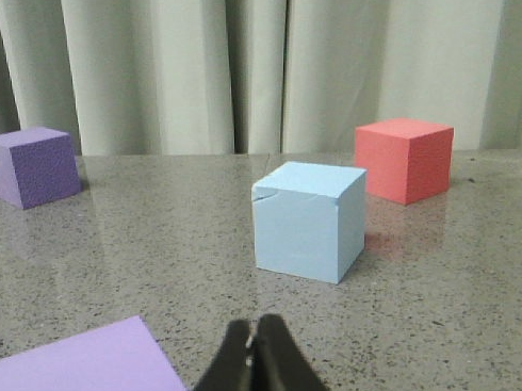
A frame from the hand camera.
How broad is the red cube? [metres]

Around 0.084 metres.

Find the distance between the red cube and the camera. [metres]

Around 0.447 metres.

